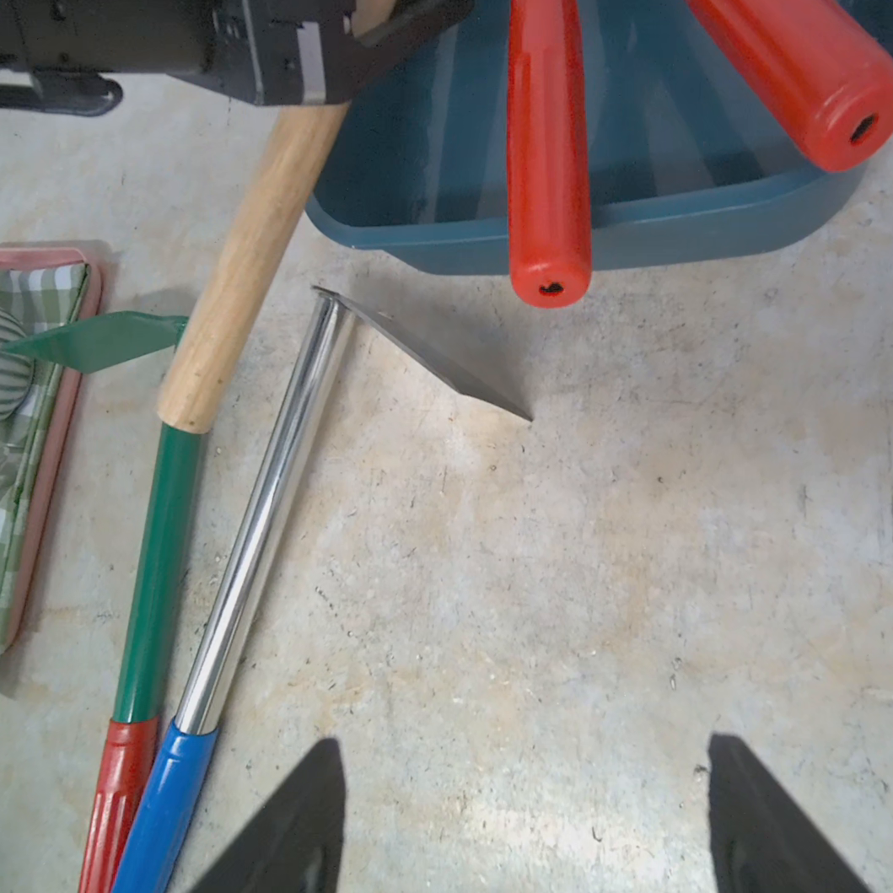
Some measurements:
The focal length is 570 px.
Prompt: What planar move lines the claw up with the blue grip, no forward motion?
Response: left 0.196 m, down 0.216 m

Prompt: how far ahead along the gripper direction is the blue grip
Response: 0.129 m

